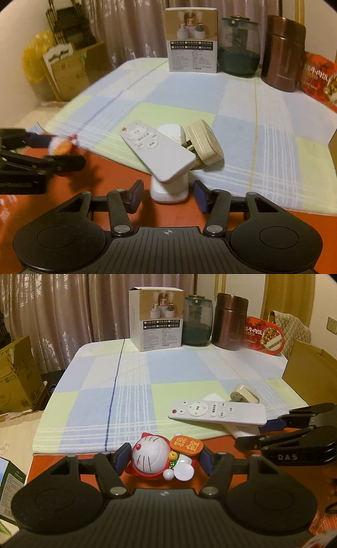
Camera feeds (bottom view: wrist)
For the checked cloth @ (126, 379) versus pixel (147, 353), the deeper object is pixel (147, 353).
The depth of pixel (267, 330) exceeds that of pixel (172, 375) by 12.7 centimetres.
The z-distance from the camera to pixel (257, 427) is 20.5 centimetres.
